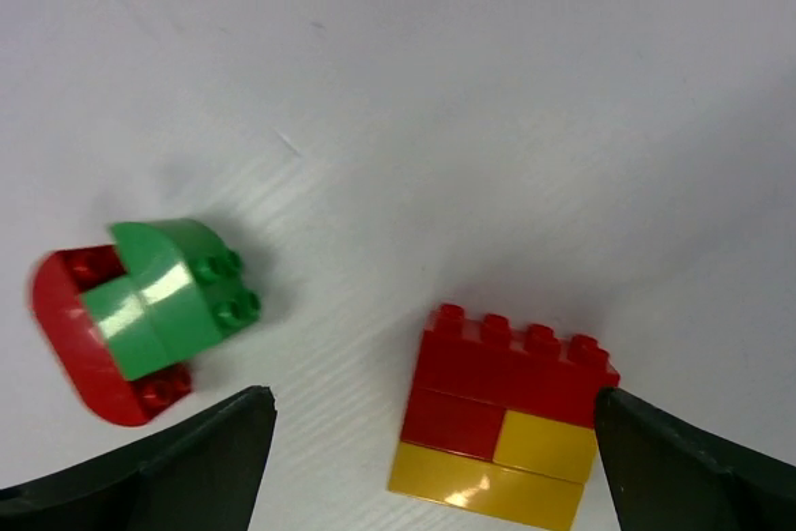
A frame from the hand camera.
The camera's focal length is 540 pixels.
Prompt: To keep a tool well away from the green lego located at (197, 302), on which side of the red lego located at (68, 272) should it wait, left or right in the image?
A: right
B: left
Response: B: left

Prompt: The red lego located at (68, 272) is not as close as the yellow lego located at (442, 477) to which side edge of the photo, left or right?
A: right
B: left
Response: A: right

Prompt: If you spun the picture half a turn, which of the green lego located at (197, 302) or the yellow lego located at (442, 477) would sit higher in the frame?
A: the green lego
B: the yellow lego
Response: B: the yellow lego

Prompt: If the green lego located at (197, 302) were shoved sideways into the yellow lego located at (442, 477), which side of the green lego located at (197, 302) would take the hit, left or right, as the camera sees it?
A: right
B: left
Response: A: right

